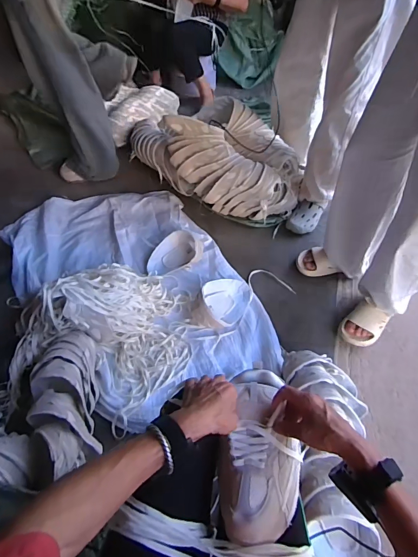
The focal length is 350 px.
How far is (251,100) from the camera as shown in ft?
7.14

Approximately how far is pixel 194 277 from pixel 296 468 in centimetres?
87.8

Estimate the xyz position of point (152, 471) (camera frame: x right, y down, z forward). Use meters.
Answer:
(-0.063, 0.218, 0.399)

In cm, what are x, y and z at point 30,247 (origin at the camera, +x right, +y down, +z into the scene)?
(-73.5, -12.8, 144.8)

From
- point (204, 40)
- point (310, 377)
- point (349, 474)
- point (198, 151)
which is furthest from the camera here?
point (204, 40)

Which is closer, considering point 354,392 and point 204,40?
point 354,392

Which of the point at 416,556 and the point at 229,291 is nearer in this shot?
the point at 416,556

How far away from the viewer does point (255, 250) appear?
1.50 metres

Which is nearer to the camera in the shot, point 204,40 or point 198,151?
point 198,151

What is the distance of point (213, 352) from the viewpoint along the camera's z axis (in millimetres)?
1162

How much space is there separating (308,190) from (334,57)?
496 mm

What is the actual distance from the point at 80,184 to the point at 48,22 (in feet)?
2.52

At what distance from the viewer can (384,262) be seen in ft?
3.42

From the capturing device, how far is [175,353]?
45.85 inches

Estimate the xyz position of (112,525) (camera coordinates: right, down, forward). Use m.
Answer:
(-0.137, 0.354, 0.505)

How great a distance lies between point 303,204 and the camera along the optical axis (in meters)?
1.51

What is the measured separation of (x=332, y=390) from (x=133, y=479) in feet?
2.37

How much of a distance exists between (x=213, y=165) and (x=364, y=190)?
567 millimetres

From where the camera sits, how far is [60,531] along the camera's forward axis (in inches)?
12.74

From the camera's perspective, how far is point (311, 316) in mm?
1241

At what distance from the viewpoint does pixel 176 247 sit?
1.39 metres

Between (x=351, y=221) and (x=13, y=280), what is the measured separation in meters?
1.29

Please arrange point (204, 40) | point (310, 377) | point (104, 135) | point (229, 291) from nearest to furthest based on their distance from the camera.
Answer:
point (310, 377) → point (229, 291) → point (104, 135) → point (204, 40)
